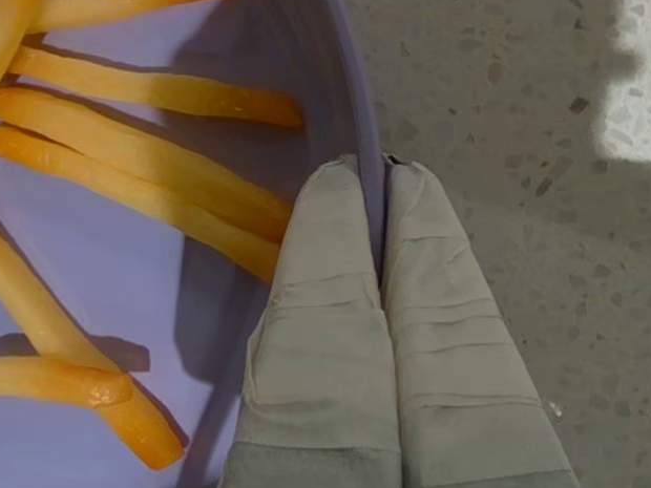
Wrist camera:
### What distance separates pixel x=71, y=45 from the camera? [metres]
0.160 m

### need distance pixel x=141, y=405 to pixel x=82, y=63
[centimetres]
8.2 cm

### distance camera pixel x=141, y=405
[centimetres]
15.6 cm

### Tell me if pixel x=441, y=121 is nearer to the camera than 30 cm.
yes

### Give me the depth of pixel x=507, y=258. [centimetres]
15.1 cm

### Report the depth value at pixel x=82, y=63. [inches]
6.2 in

